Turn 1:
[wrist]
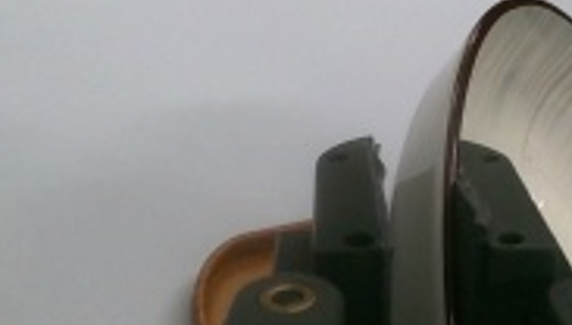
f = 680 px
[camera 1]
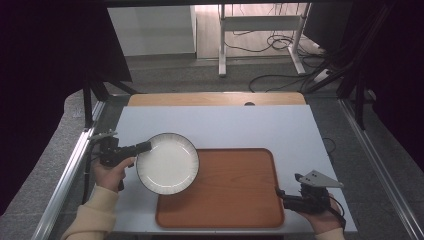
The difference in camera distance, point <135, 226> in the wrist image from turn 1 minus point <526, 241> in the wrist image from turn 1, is 6.4 inches.
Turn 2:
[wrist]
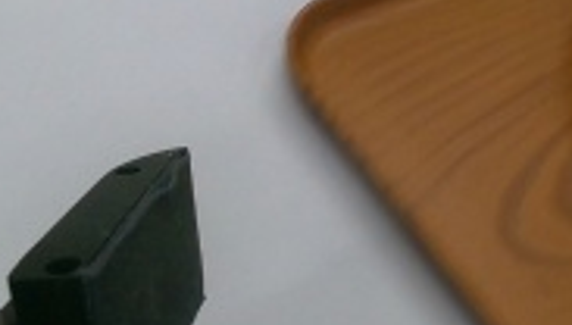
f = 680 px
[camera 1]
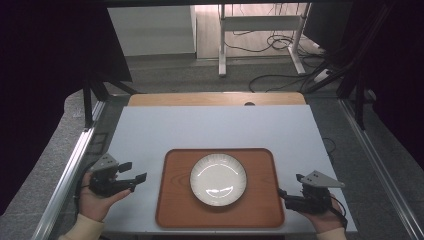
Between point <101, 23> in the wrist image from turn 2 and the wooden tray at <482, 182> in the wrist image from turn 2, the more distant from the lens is point <101, 23> in the wrist image from turn 2.
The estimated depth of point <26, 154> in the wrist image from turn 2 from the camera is 8.8 inches.
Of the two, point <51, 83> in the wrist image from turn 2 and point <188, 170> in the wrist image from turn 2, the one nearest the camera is point <188, 170> in the wrist image from turn 2.
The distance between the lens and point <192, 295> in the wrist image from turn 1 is 8.8 inches.
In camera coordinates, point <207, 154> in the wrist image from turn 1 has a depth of 11.0 inches.
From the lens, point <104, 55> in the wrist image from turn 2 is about 10.1 inches away.
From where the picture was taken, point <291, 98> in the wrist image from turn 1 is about 12.9 inches away.
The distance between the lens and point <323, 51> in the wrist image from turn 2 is 10.2 inches.
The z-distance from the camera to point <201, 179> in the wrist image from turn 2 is 8.8 inches.
